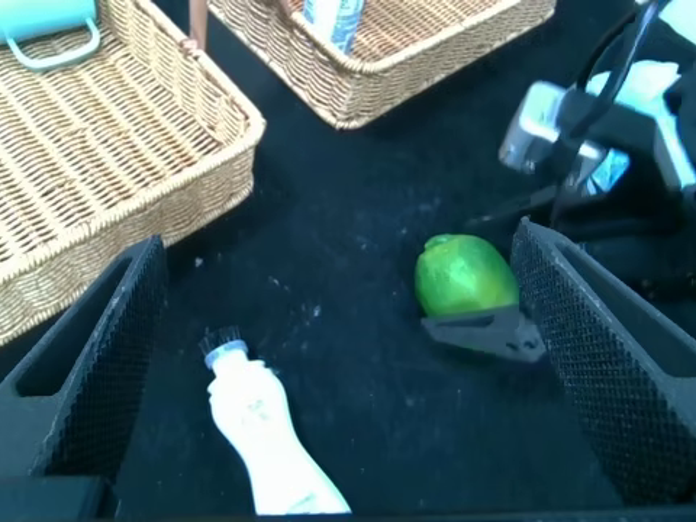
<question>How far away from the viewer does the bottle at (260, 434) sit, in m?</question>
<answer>0.25 metres</answer>
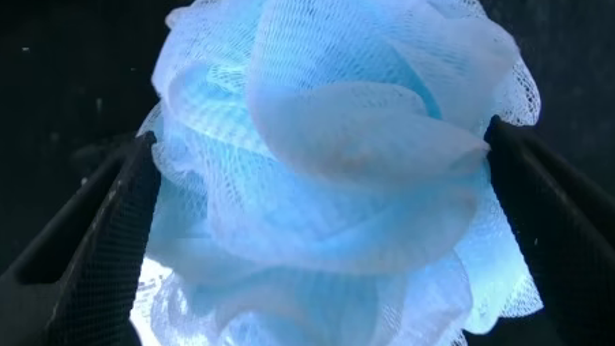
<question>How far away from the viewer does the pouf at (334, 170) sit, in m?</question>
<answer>0.10 metres</answer>
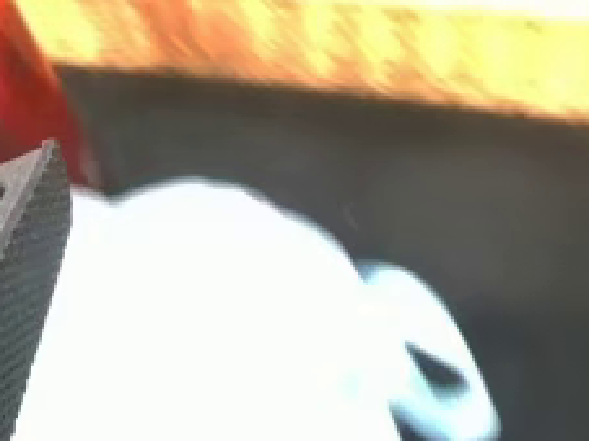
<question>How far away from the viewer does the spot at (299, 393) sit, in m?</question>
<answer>0.23 metres</answer>
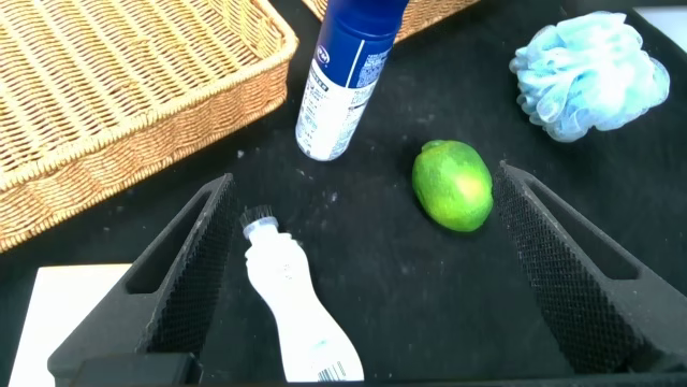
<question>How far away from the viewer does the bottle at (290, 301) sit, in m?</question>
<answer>0.23 metres</answer>
